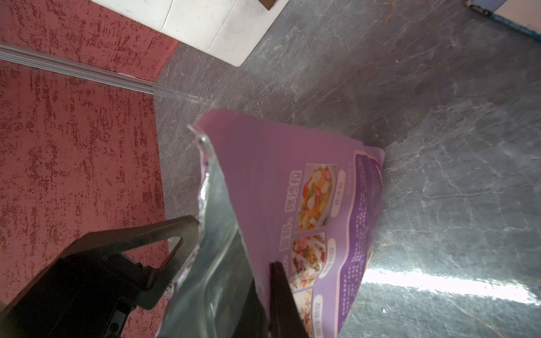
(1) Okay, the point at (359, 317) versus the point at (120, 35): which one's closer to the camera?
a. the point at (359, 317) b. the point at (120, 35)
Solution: a
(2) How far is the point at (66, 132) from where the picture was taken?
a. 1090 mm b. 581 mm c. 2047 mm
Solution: b
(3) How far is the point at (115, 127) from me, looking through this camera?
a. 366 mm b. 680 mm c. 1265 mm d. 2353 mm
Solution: b
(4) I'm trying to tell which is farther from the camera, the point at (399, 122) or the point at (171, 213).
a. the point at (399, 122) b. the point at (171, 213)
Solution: b
